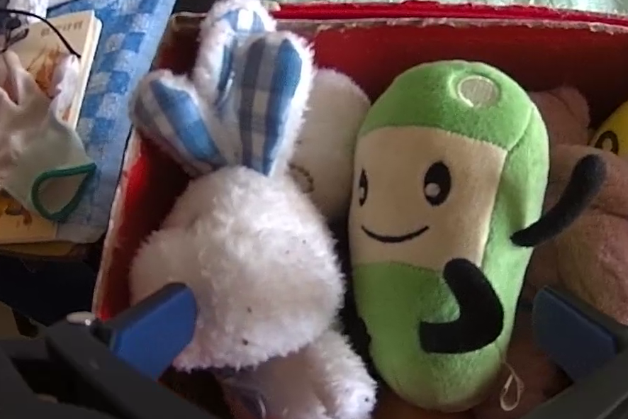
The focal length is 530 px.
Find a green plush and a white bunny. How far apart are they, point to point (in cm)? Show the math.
Green plush: pixel (449, 212), depth: about 17.5 cm
White bunny: pixel (241, 249), depth: about 15.5 cm
Offset across the image: about 6.6 cm
Depth offset = 17.5 - 15.5 = 2.0 cm
Distance = sqrt(offset across the image^2 + depth offset^2) = sqrt(6.6^2 + 2.0^2) = 6.9 cm
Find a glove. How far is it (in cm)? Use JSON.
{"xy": [23, 144], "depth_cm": 32.2}
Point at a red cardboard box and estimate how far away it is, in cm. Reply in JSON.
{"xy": [497, 28], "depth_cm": 22.5}
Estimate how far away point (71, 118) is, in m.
0.355
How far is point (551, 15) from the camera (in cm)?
22.5
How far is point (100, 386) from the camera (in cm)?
6.8
